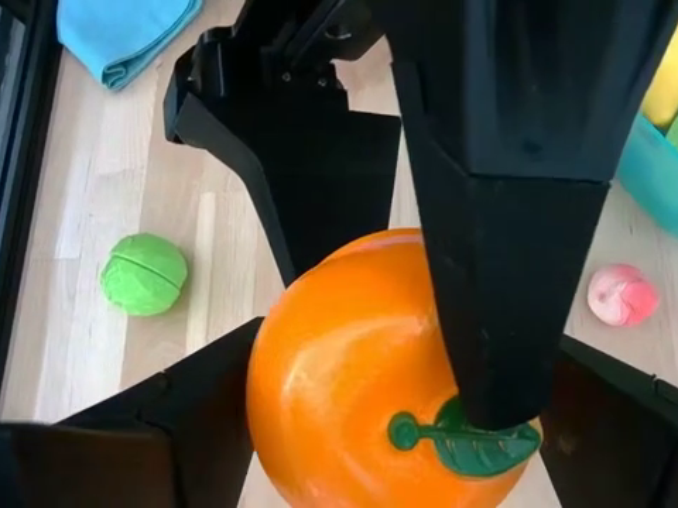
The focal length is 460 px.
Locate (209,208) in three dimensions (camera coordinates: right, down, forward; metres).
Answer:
(-0.088, -0.031, 0.315)

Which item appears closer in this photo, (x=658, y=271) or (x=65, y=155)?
(x=658, y=271)

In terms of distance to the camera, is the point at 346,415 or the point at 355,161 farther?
the point at 355,161

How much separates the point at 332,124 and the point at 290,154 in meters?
0.014

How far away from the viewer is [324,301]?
78 mm

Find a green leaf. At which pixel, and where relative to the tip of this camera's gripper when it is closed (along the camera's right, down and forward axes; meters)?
(462, 448), offset (0.007, 0.013, -0.033)

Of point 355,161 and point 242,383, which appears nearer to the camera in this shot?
point 242,383

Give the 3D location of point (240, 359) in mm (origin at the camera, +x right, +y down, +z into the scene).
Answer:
(-17, 19, 81)

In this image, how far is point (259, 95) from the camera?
0.387 feet

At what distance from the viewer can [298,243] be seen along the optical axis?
0.359ft

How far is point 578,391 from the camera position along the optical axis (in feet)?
0.255

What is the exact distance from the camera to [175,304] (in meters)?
0.305

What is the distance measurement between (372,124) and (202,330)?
21.5cm

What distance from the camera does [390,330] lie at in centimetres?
7.3

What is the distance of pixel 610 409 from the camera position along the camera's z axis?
70mm

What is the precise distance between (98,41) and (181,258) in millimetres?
199

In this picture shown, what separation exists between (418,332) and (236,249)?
243mm

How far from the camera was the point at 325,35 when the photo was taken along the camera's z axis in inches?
4.57
